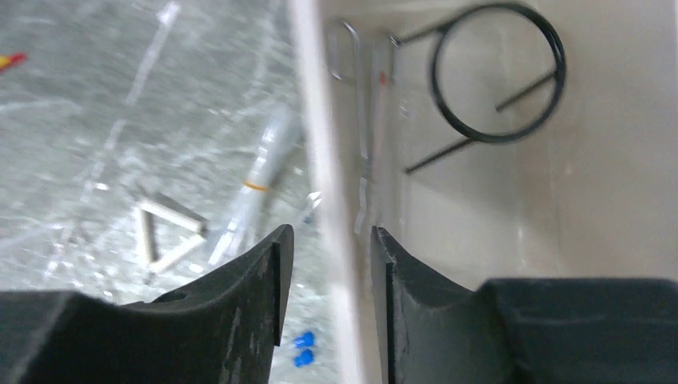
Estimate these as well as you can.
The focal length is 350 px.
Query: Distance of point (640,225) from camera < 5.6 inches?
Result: No.
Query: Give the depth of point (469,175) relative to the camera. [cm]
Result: It's roughly 32.8 centimetres from the lens.
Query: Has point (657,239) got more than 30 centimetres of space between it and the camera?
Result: No.
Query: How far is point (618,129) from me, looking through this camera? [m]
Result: It's 0.229 metres away.
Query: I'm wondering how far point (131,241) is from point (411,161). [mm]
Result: It's about 268 millimetres.
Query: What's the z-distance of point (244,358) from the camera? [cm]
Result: Around 8.1 centimetres.
